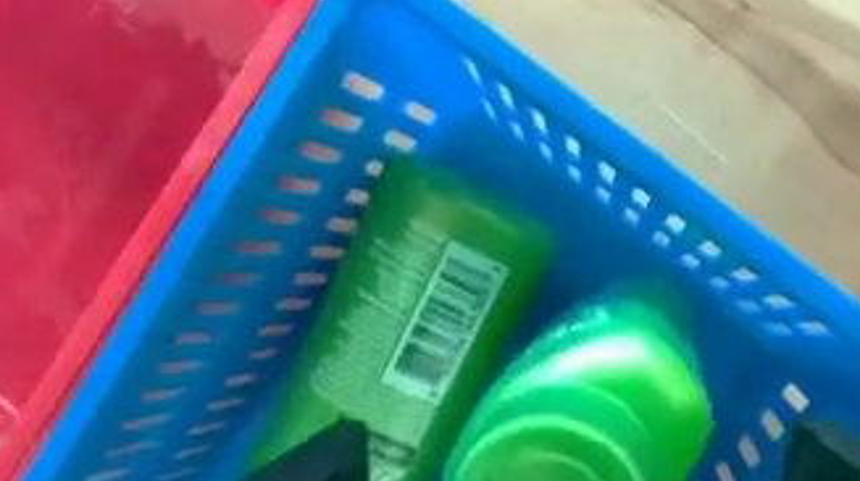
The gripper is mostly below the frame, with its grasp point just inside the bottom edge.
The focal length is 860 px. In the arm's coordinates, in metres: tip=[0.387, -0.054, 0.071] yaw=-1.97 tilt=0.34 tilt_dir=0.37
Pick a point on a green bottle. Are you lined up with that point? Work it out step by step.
Green bottle: at (585, 435)
Where the gripper would land: (598, 468)
Offset right in the picture: about -0.001 m
Offset up in the picture: about 0.006 m
Picture right, in the arm's axes = (cos(yaw), sin(yaw)) = (cos(-1.97), sin(-1.97)) = (-0.389, -0.921)
Picture up, in the arm's axes = (-sin(yaw), cos(yaw)) = (0.921, -0.389)
Move = offset right * picture right + offset up * picture up = -0.001 * (-0.389, -0.921) + 0.006 * (0.921, -0.389) = (0.006, -0.001) m
Goal = tip + move = (0.387, -0.054) + (0.006, -0.001) = (0.393, -0.055) m
Distance to move = sqrt(0.006^2 + (-0.001)^2) = 0.006 m
Lined up (within 0.02 m)? 0.006 < 0.02, so yes
